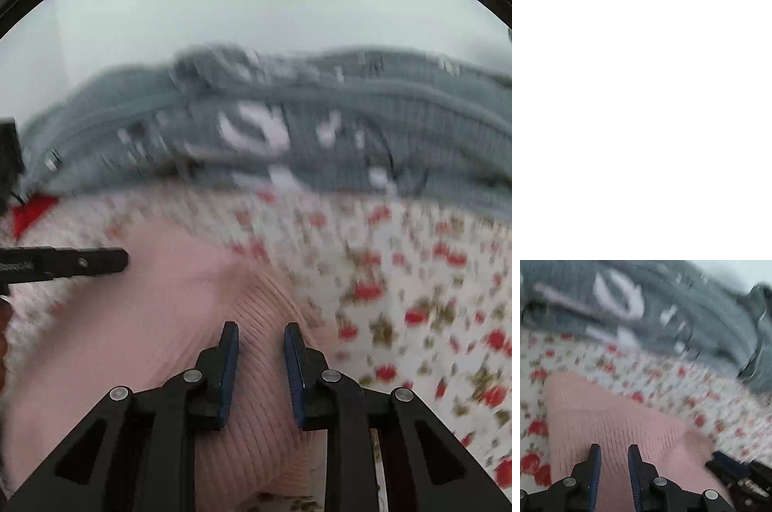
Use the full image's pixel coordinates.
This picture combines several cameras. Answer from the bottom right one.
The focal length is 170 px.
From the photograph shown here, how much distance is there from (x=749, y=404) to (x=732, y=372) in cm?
10.7

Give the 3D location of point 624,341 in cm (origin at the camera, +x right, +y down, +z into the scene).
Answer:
(-3.4, -7.6, 28.2)

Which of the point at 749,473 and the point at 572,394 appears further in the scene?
the point at 749,473

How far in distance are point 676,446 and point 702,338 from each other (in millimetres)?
261

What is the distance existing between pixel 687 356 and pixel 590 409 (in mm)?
275

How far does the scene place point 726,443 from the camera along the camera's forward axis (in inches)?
10.33

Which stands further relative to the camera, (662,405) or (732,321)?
(732,321)

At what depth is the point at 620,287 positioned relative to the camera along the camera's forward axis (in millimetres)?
225

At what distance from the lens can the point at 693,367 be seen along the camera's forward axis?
0.366 m

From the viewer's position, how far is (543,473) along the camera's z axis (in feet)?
0.360

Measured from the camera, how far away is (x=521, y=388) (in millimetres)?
149

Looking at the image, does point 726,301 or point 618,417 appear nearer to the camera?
point 618,417

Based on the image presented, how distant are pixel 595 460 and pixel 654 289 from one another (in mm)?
276

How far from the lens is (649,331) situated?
0.964 ft

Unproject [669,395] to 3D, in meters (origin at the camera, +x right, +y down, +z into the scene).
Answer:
(0.038, 0.014, 0.268)

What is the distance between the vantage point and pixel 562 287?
0.181 metres

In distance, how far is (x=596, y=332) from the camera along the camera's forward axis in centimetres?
25.2
